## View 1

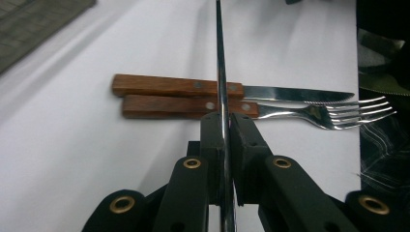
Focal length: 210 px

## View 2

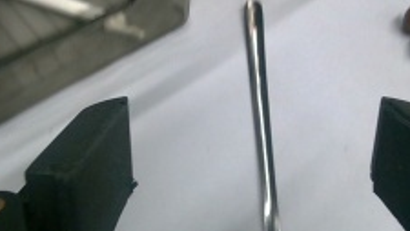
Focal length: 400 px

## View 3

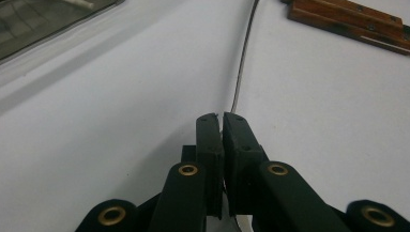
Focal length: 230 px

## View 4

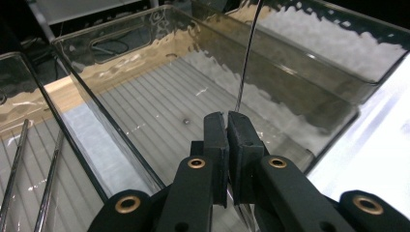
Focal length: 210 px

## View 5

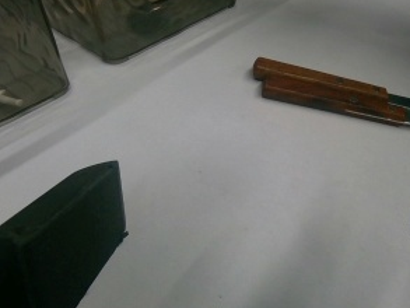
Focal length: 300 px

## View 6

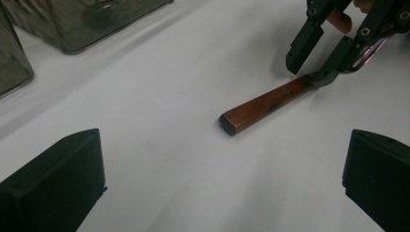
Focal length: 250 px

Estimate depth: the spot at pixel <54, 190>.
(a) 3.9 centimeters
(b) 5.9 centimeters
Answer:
b
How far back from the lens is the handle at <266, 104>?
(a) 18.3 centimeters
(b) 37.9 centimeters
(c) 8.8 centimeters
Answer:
a
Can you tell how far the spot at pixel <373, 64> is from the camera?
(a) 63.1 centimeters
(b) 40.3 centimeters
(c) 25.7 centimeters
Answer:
c
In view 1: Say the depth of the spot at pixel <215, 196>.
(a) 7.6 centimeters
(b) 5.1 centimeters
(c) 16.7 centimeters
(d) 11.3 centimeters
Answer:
a
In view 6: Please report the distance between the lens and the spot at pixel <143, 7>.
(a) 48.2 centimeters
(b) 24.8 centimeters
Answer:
b
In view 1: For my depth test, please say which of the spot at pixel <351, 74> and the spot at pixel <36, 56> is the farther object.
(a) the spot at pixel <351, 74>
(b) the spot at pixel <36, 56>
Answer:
a
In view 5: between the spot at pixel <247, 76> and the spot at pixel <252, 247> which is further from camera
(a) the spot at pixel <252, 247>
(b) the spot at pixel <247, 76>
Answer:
b
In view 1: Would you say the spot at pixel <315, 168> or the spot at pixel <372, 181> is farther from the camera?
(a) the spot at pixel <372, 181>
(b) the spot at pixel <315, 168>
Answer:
a
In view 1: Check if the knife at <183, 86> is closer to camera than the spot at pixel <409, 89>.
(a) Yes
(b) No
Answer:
a
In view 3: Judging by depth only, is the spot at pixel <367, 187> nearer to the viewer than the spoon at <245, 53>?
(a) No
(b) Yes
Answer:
b
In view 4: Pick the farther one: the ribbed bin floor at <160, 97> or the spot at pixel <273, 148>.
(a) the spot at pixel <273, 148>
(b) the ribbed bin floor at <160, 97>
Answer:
b
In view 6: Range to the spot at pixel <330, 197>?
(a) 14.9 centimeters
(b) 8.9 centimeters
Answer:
a
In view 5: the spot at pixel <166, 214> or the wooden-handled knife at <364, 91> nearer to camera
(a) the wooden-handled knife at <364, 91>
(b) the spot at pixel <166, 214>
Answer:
b
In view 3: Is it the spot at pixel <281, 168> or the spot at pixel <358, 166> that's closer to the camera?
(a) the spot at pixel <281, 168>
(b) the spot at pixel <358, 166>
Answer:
a
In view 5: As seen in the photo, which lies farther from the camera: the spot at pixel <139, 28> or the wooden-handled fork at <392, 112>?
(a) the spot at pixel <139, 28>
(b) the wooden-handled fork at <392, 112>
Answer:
a
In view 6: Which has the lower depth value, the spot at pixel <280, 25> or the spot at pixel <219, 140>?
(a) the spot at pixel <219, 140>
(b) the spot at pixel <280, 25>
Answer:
a
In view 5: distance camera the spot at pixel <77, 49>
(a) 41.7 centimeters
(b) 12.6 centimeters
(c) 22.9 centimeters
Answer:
c
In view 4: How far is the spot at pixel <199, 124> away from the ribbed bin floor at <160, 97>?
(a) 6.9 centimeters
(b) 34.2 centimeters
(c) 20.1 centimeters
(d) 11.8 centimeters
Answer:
a
